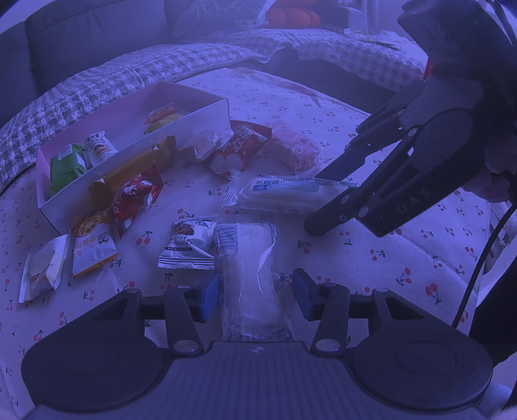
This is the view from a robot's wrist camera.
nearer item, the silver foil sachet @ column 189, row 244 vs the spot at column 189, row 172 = The silver foil sachet @ column 189, row 244.
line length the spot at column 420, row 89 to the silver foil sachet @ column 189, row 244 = 20.7 centimeters.
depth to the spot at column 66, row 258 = 18.1 centimeters.
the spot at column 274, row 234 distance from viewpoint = 17.9 centimeters.
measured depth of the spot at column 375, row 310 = 7.8 centimeters.
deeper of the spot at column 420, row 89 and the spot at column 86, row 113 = The spot at column 86, row 113.
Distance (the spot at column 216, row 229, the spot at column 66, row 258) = 16.1 centimeters.
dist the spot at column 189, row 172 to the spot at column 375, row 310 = 22.0 centimeters.
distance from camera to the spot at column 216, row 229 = 17.6 centimeters.
